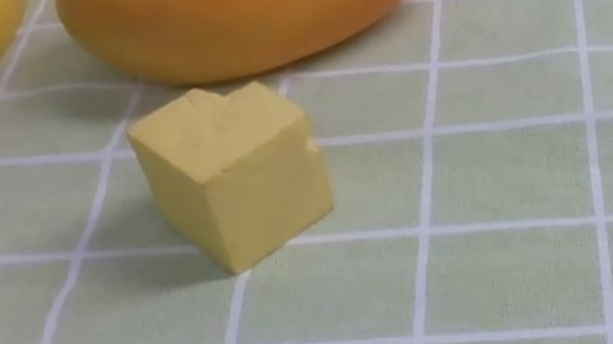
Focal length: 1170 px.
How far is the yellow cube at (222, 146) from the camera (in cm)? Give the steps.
Actual size ≈ 5.0 cm
Opposite edges: (190, 90), (281, 245)
Size in pixels = sqrt((281 - 190)^2 + (245 - 90)^2) = 180 px
Depth = focal length * actual size / size in pixels = 1170 * 5.0 / 180 = 32.5 cm
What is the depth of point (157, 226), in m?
0.339
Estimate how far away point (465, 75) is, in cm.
37.6
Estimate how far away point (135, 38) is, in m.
0.365
